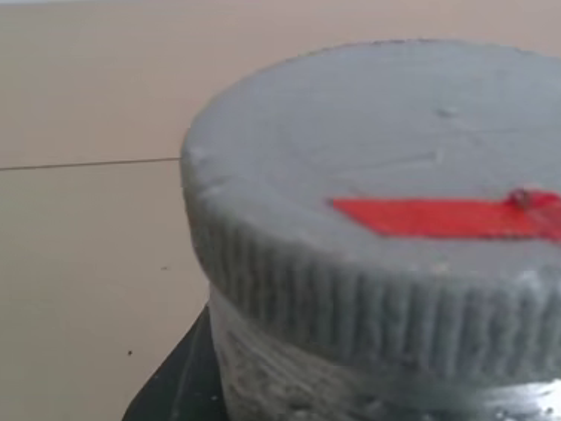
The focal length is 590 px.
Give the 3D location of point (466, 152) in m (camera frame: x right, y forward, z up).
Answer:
(0.018, 0.056, 0.006)

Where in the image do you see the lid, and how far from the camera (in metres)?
(453, 203), 0.051 metres

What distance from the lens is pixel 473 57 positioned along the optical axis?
69mm

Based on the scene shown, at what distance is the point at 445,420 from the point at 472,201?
20mm

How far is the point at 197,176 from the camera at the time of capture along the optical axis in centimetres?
5.7

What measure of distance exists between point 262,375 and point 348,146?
23mm

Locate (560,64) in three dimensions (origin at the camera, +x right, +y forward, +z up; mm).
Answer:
(33, 68, 17)

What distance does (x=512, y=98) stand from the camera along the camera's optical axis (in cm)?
6.2

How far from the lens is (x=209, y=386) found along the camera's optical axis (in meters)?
0.068

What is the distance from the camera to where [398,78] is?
0.066 m

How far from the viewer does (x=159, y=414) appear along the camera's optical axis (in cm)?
6.5

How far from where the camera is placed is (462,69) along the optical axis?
0.221 ft

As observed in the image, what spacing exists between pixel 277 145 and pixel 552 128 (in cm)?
2.8

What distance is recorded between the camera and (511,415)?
0.162 ft
